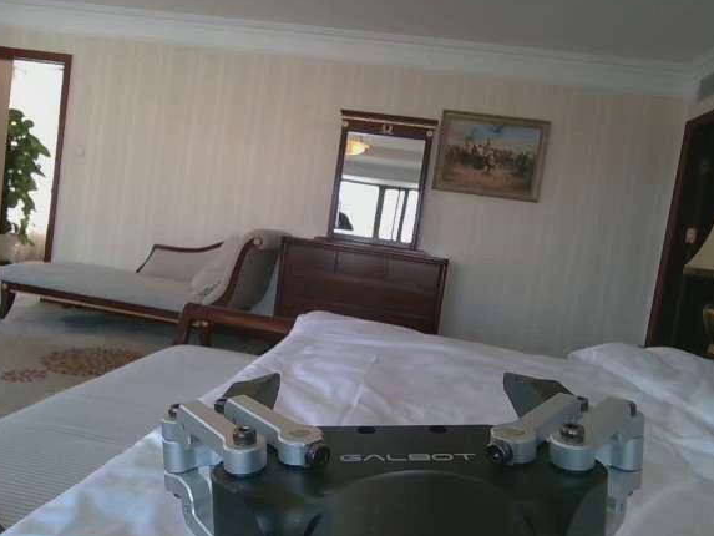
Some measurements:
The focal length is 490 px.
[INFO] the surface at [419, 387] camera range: 44.6 inches
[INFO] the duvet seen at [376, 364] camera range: 49.7 inches
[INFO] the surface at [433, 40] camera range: 144.5 inches
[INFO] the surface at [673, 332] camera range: 133.8 inches
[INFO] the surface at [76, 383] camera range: 97.9 inches
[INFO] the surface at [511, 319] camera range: 146.1 inches
